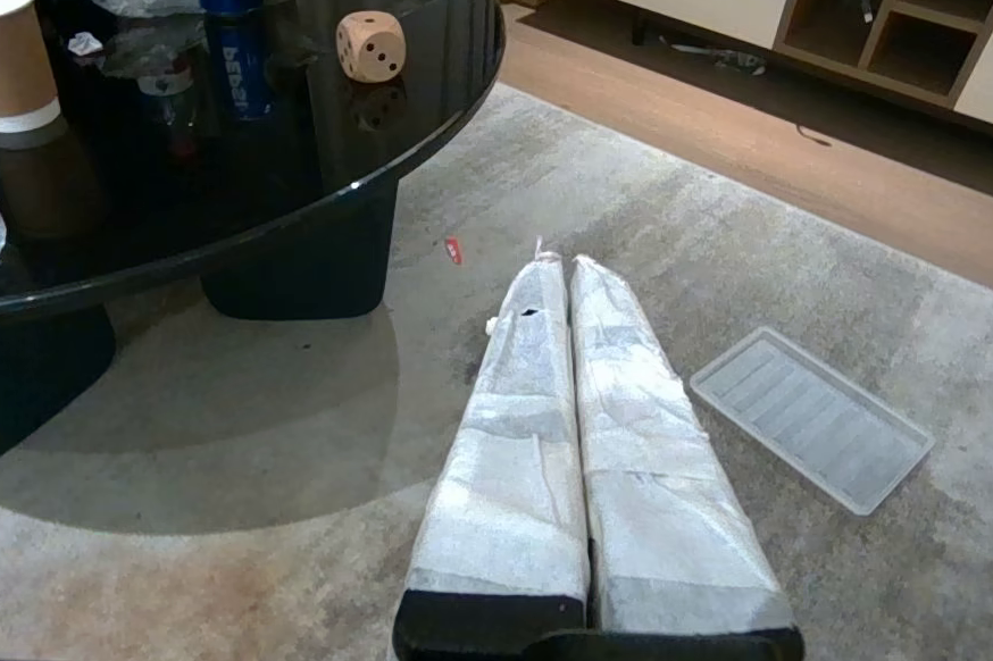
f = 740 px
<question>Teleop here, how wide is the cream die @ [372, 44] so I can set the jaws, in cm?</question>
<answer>around 6.2 cm</answer>
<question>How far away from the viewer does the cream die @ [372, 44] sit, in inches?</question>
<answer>around 24.8 in</answer>
